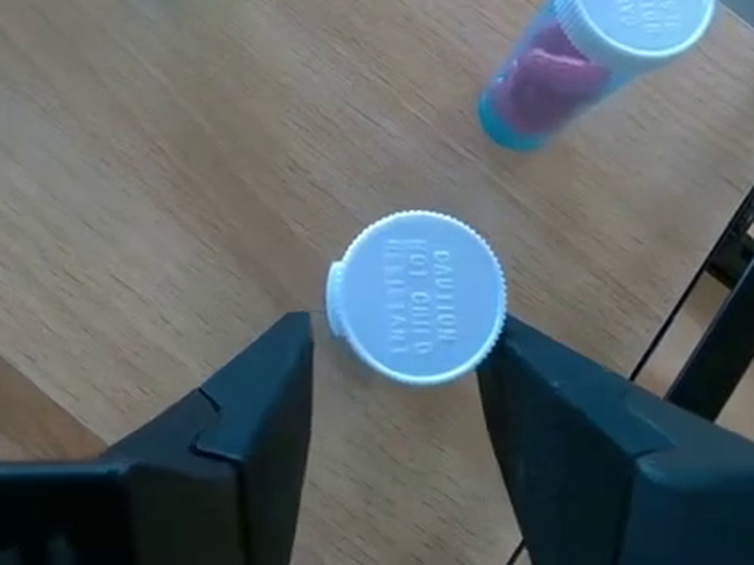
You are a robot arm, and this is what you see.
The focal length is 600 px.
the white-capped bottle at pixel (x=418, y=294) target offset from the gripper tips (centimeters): right: 0.0, up: 1.7 and back: 1.7
